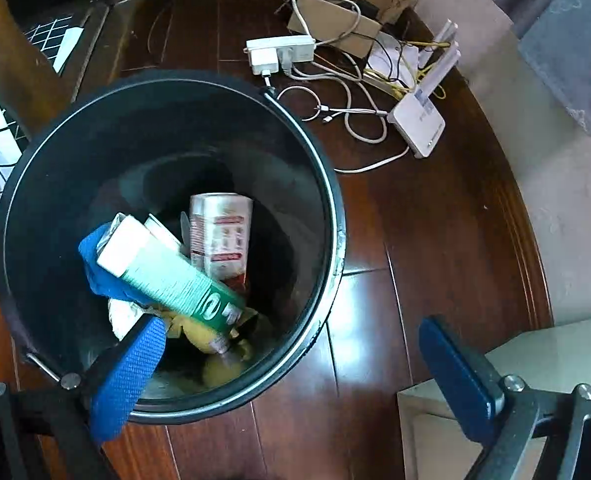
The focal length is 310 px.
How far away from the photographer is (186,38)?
1.705 feet

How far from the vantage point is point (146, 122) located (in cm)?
22.5

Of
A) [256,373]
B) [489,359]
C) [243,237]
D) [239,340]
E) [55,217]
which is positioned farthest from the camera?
[489,359]

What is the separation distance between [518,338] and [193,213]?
2.042 feet

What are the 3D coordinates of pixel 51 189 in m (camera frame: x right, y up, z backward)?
(-0.195, 0.039, -0.182)

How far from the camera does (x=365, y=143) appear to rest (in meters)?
0.528

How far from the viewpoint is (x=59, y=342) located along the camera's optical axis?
0.159 meters

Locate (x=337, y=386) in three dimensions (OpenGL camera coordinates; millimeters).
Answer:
(59, -207, -390)

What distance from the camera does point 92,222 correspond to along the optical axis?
0.845 ft

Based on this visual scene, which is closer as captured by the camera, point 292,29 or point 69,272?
point 69,272

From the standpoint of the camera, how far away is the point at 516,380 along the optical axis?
0.207ft

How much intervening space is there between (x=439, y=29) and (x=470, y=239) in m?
0.582

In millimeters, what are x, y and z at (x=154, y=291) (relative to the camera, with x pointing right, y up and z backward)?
(-105, -39, -206)

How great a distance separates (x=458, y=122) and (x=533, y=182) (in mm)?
238

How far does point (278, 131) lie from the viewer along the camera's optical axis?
0.692 ft

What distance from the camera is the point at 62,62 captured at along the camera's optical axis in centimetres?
34.4

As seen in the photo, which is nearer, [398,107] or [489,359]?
[489,359]

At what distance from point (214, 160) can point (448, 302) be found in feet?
1.434

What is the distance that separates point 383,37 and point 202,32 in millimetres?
419

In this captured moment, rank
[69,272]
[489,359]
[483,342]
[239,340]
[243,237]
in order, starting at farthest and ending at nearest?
[483,342] → [489,359] → [243,237] → [239,340] → [69,272]

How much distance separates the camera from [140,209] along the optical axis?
1.060ft

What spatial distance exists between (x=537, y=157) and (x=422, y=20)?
1.758 ft

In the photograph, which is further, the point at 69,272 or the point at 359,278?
the point at 359,278
